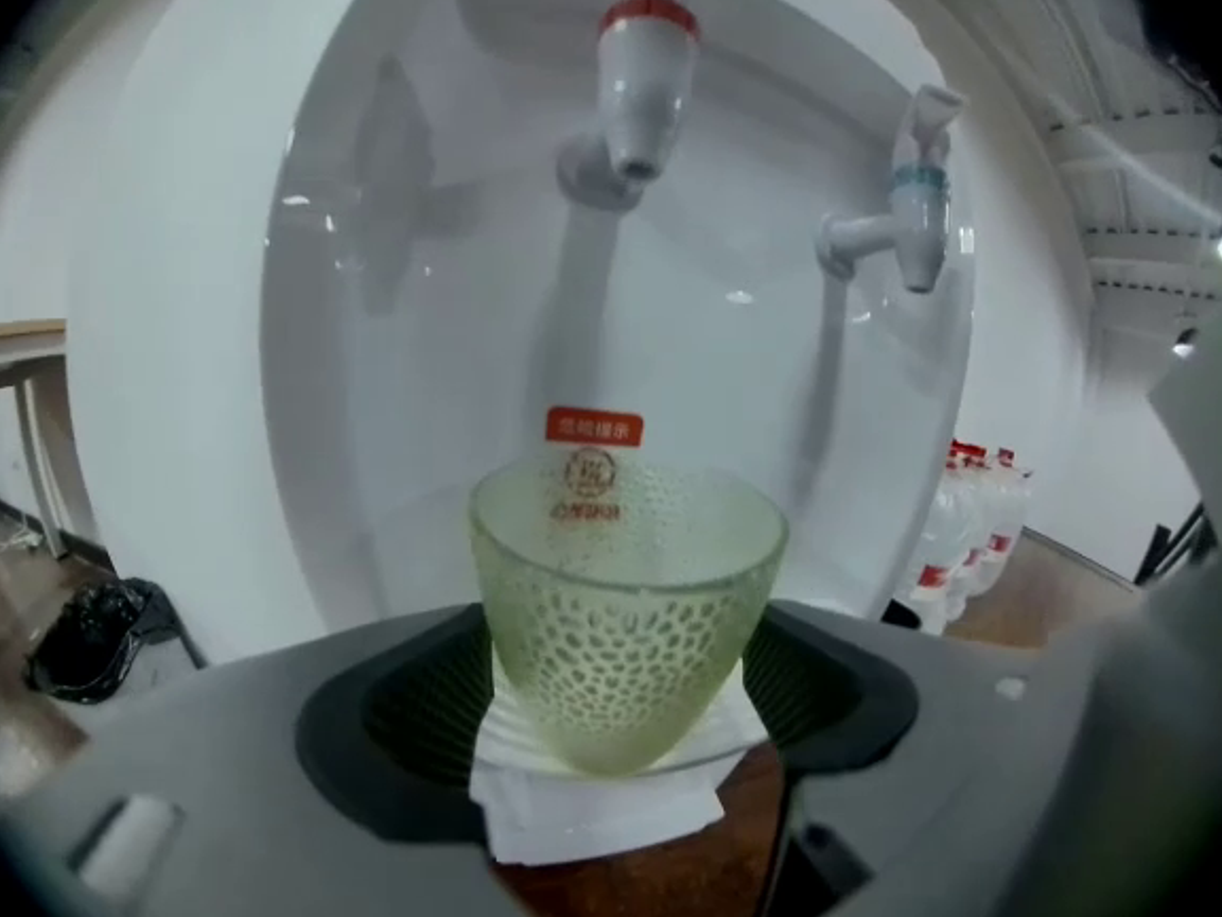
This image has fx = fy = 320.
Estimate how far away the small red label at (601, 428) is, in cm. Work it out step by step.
Real size ≈ 3.9 cm
Edge pixels: (546, 423), (641, 432)
Apparent size = sqrt((641 - 546)^2 + (432 - 423)^2) = 95 px
Depth = focal length * real size / apparent size = 320 * 3.9 / 95 = 13.1 cm
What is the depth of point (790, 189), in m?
0.12
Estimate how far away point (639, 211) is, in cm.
11.1
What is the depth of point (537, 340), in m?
0.12
